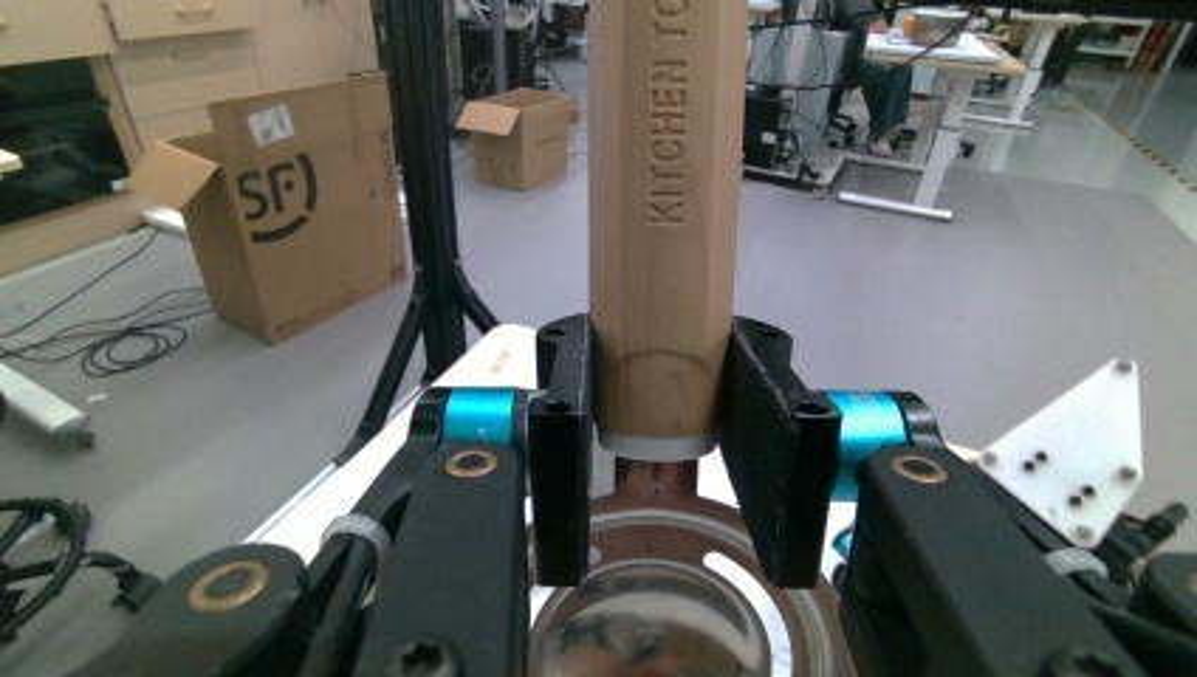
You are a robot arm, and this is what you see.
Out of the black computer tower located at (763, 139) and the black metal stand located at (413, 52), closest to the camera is the black metal stand.
